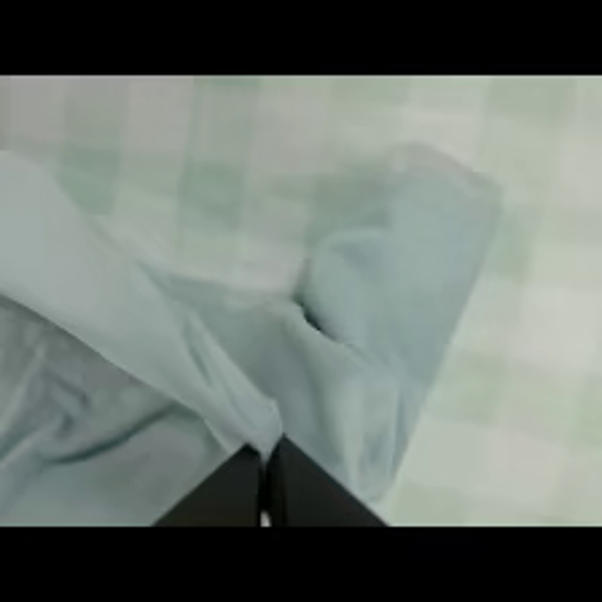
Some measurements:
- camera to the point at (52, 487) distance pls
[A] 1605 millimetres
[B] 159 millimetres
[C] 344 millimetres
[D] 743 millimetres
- C
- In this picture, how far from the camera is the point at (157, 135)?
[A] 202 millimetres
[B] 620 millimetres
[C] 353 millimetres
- C
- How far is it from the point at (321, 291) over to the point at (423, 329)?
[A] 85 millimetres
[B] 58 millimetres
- B
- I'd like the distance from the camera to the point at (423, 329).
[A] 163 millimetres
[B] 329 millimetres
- B
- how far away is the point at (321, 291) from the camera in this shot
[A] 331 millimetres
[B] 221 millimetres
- A
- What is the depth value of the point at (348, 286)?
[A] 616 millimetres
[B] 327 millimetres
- B
